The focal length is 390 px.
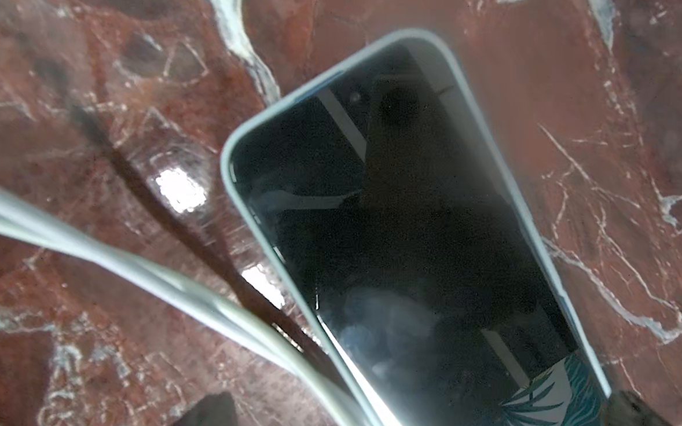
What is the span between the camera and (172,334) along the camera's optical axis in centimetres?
14.5

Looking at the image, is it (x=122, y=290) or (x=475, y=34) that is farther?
(x=122, y=290)

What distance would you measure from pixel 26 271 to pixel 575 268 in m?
0.18

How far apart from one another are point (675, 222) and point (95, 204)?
18.9 cm

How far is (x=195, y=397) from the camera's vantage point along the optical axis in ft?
0.49

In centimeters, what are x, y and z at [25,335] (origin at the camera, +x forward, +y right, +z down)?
(15.2, -10.0, 3.6)

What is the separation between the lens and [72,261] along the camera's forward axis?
5.68 inches

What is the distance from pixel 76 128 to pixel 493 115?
12.7 centimetres

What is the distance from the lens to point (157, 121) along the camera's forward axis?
130 mm

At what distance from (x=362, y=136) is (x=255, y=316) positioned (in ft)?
0.22

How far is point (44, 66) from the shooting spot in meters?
0.13

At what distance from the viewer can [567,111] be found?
0.365 feet

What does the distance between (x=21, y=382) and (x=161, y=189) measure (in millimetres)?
80

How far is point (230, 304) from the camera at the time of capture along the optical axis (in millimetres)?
139

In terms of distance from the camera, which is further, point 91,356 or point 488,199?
point 91,356

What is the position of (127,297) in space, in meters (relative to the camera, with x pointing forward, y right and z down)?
(0.145, -0.067, 0.025)

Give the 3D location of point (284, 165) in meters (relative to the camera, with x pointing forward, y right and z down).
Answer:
(0.127, -0.016, -0.014)

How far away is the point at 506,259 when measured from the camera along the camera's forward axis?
123mm

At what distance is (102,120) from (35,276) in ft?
0.18

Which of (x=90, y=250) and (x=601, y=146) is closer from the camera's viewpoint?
(x=601, y=146)

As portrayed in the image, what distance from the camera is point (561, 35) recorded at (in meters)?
0.11
